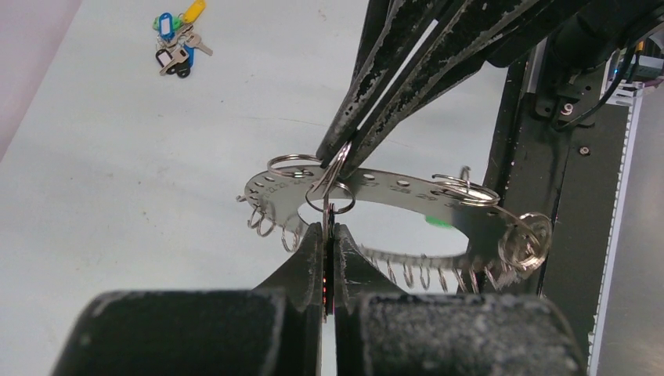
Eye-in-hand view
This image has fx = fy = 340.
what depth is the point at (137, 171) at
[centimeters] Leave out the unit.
48.9
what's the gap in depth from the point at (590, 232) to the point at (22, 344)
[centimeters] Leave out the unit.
6.9
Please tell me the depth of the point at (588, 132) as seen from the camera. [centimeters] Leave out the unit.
40.9
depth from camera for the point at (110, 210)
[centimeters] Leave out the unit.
48.1
